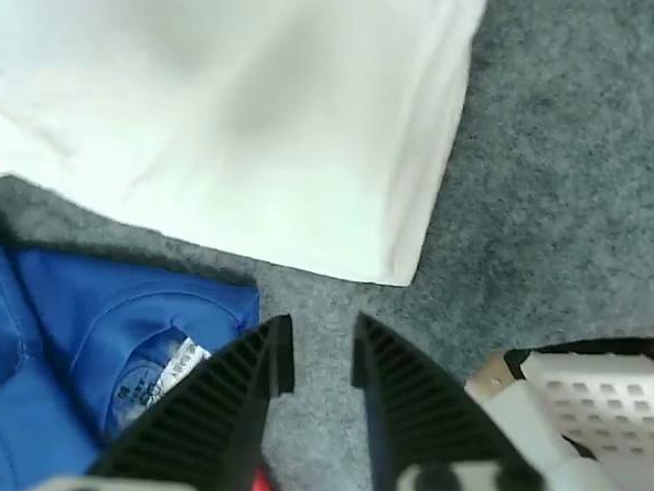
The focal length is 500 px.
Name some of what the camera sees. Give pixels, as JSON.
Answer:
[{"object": "white neck label", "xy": [184, 362]}]

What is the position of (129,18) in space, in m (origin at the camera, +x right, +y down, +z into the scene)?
(-0.073, -0.084, 0.183)

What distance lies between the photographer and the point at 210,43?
0.607 ft

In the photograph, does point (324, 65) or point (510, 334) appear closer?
point (324, 65)

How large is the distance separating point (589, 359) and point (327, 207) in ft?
0.415

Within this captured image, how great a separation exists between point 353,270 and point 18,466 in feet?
0.526

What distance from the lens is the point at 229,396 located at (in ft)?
0.324

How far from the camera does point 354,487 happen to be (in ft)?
0.813

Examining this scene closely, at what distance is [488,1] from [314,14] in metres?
0.061

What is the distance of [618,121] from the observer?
7.37 inches

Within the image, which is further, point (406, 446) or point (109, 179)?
point (109, 179)

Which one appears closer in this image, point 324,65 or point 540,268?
point 324,65

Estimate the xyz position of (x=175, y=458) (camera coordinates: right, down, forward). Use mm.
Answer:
(-25, 35, 83)

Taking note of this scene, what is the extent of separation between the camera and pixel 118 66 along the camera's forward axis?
7.45 inches

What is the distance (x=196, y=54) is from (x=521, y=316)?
0.551 feet

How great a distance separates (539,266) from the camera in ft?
0.677

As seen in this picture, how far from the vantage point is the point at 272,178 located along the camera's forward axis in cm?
20.1

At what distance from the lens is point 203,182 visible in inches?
7.99
